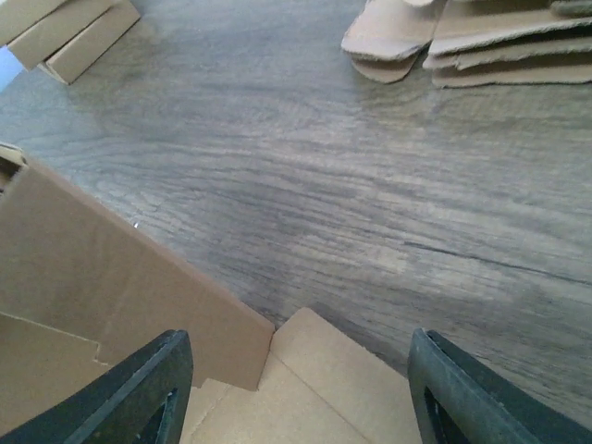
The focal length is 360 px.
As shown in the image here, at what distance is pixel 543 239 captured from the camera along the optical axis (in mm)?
147

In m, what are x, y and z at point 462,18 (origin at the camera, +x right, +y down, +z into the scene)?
(0.104, -0.127, 0.222)

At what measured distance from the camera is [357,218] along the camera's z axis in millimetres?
188

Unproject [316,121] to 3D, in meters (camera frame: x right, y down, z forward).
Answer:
(0.015, -0.066, 0.239)

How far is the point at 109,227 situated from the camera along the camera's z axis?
0.092 m

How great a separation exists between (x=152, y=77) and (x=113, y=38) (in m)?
0.159

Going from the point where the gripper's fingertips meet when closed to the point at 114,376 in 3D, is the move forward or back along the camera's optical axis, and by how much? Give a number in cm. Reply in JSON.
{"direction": "back", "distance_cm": 2.7}

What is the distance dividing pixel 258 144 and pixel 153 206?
9.0 centimetres

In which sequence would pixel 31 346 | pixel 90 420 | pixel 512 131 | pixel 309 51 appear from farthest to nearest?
pixel 309 51 → pixel 512 131 → pixel 31 346 → pixel 90 420

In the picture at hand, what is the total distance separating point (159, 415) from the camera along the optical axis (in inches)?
3.25

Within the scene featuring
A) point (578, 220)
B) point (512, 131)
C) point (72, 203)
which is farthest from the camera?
point (512, 131)

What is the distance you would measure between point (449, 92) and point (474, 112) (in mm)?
22

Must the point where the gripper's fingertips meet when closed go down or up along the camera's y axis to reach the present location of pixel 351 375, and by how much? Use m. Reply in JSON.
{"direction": "down", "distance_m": 0.030}

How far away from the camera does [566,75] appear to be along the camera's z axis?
17.3 centimetres

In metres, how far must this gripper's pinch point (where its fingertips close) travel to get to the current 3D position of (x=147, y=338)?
0.047

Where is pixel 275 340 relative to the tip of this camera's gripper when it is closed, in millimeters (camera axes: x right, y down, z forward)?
(-11, 22, 76)

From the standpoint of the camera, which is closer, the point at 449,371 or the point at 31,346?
the point at 449,371

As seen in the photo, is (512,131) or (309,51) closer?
(512,131)

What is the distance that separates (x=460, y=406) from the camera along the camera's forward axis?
0.072 meters

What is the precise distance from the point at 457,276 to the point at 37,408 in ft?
0.552

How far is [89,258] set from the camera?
0.287 ft

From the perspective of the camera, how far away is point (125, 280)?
9.7 cm

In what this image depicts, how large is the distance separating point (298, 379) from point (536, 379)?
91mm

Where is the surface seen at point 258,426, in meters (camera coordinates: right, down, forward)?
(-0.015, 0.088, 0.154)

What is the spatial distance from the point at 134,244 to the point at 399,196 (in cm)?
13.2

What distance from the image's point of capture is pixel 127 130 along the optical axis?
338mm

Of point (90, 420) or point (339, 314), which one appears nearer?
point (90, 420)
